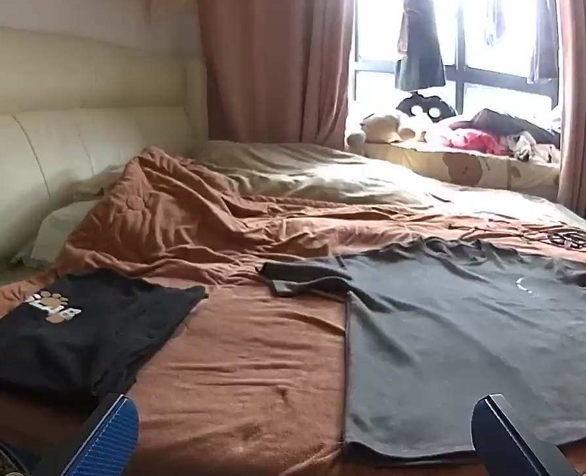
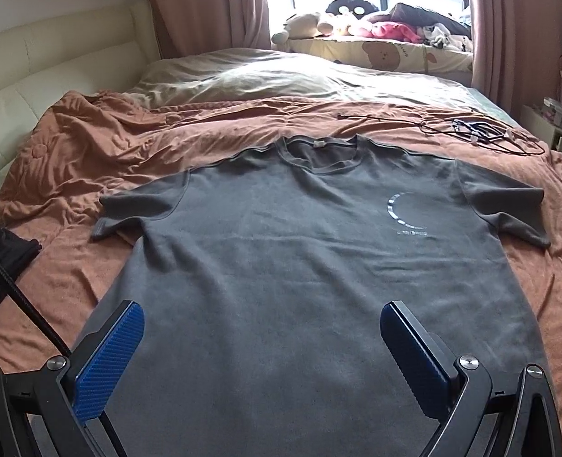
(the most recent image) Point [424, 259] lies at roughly 35.2 cm from the camera.
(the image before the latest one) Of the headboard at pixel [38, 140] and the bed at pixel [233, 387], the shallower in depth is the bed.
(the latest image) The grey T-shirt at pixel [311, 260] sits 37.4 cm from the camera.
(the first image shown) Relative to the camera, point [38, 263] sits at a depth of 81.4 cm.
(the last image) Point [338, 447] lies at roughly 18.8 cm from the camera.
